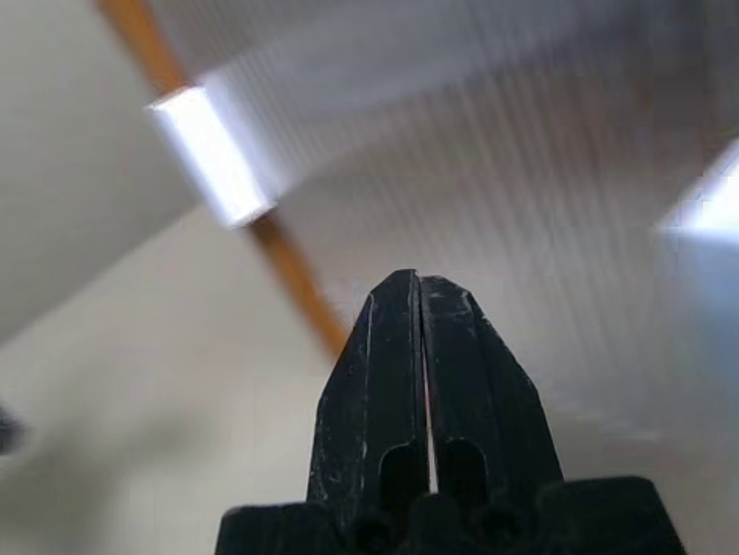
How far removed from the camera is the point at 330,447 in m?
0.074

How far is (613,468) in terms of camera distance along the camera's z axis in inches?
6.95

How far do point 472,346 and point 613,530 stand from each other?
0.104ft

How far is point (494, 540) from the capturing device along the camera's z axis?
63 mm

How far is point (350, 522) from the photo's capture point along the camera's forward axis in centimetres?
6.3

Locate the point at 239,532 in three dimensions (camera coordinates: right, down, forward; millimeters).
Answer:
(-13, 26, 62)

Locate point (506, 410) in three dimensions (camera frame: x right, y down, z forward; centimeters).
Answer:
(1.7, 1.6, 7.6)

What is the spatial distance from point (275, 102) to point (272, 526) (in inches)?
7.38

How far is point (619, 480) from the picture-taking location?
6.4cm

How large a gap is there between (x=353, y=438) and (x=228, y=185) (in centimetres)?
22.1

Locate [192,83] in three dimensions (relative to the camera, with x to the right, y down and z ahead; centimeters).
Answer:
(-7.6, -8.4, 25.9)

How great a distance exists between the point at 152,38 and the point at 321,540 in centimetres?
24.6

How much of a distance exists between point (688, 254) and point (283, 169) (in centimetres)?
17.5

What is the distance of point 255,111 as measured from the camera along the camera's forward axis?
0.241m

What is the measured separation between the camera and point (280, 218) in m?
0.289

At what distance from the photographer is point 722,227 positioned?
107 millimetres

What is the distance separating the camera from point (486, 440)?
7.1cm

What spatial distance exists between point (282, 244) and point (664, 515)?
256 millimetres
